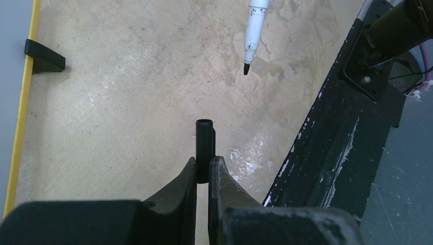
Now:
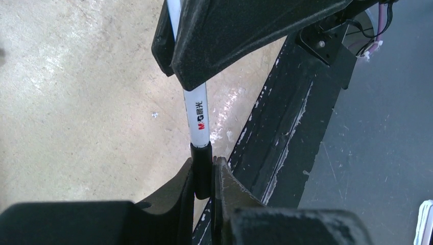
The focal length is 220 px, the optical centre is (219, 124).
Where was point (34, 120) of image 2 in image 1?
[82, 130]
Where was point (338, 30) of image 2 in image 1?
[384, 66]
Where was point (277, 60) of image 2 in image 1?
[319, 93]
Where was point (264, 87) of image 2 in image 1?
[307, 119]
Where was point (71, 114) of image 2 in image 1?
[116, 128]
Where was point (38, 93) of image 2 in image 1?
[91, 106]
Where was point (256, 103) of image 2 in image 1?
[299, 134]
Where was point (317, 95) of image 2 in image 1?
[364, 131]
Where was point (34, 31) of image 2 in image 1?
[98, 52]
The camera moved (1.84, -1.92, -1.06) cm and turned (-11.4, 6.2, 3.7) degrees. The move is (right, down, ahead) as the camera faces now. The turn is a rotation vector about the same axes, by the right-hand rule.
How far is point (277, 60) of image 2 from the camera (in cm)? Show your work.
In image 1: (319, 93)
Lens distortion: small
Without the rotation = (319, 93) rotated by (11.4, -6.2, -3.7) degrees = (292, 43)
Disparity in y = 43 - 60 = -17 px
Pixels from centre = 43 - 124 = -81 px
Depth = (focal length * move down - pixels from centre * move ahead) / disparity = (220 * (-1.92) - (-81) * (-1.06)) / (-17) = (-422.4 - 85.86) / (-17) = -508.26 / (-17) = 29.9 cm
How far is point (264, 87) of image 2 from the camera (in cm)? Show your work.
In image 1: (307, 119)
Lens distortion: small
Without the rotation = (307, 119) rotated by (11.4, -6.2, -3.7) degrees = (280, 70)
Disparity in y = 70 - 87 = -17 px
Pixels from centre = 70 - 124 = -54 px
Depth = (focal length * move down - pixels from centre * move ahead) / disparity = (220 * (-1.92) - (-54) * (-1.06)) / (-17) = (-422.4 - 57.24) / (-17) = -479.64 / (-17) = 28.2 cm
